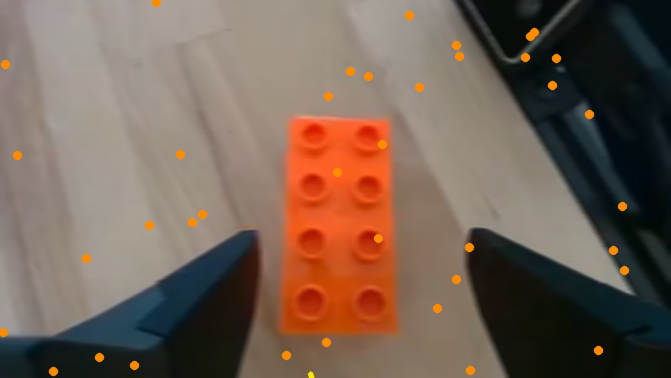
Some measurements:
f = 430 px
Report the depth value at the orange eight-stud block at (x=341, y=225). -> About 121 millimetres
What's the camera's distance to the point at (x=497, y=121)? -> About 164 millimetres
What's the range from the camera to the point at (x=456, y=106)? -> About 164 millimetres
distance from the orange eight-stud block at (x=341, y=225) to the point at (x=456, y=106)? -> About 75 millimetres
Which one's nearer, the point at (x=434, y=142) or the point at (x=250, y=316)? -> The point at (x=250, y=316)
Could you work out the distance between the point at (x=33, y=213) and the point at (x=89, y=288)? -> About 33 millimetres
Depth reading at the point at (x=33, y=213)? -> About 138 millimetres
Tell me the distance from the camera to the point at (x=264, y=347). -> About 132 millimetres
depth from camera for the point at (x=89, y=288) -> About 133 millimetres
